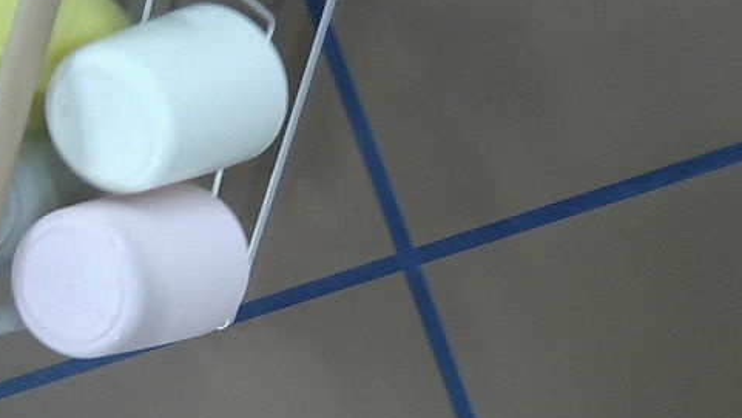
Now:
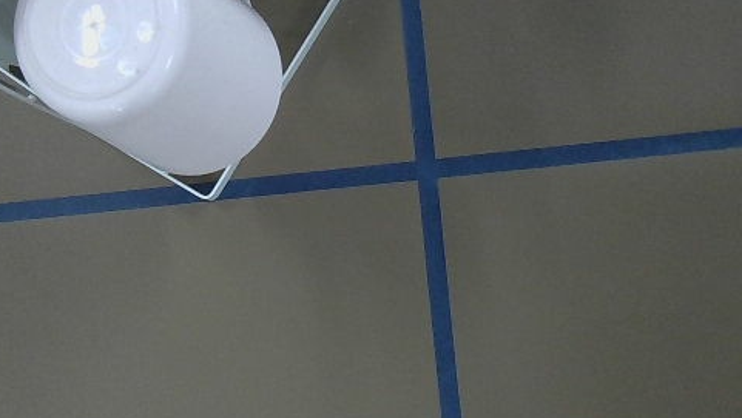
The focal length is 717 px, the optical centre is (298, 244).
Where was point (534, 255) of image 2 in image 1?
[522, 315]
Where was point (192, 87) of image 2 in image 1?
[160, 306]
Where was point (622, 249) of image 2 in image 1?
[602, 293]
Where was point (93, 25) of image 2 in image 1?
[72, 285]
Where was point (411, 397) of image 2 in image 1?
out of view
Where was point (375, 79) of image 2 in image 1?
[344, 190]
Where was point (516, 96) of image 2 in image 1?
[472, 176]
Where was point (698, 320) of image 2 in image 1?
[688, 344]
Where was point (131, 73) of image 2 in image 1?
[108, 317]
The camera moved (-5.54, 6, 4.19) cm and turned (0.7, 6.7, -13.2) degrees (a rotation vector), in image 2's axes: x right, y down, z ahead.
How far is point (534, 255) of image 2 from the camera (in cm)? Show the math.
In image 1: (522, 315)
Lens distortion: small
Without the rotation = (522, 315) rotated by (-0.7, -6.7, 13.2) degrees = (412, 360)
Parallax in x = 412 - 534 = -122 px
Pixels from centre = 412 - 298 = 114 px
Depth = (focal length * move right - pixels from centre * move ahead) / parallax = (717 * (-5.54) - 114 * 4.19) / (-122) = (-3972.18 - 477.66) / (-122) = -4449.84 / (-122) = 36.5 cm
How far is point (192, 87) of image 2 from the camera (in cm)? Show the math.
In image 1: (160, 306)
Lens distortion: small
Without the rotation = (160, 306) rotated by (-0.7, -6.7, 13.2) degrees = (59, 273)
Parallax in y = 273 - 87 = 186 px
Pixels from centre = 273 - 244 = 29 px
Depth = (focal length * move down - pixels from centre * move ahead) / parallax = (717 * 6 - 29 * 4.19) / 186 = (4302 - 121.51) / 186 = 4180.49 / 186 = 22.5 cm
